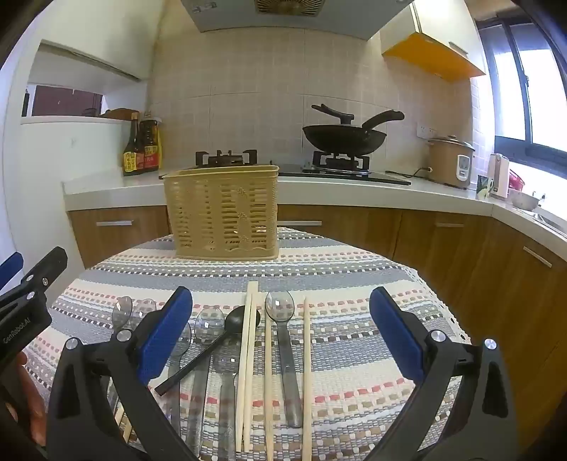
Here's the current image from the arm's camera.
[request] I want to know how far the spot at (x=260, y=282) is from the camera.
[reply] 297 millimeters
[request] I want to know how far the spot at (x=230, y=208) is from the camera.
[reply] 318 millimeters
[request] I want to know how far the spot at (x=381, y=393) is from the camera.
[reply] 137 millimeters
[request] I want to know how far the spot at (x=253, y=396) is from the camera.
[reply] 142 millimeters
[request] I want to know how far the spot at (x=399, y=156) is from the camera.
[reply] 1018 millimeters
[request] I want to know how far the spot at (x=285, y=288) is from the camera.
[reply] 287 millimeters
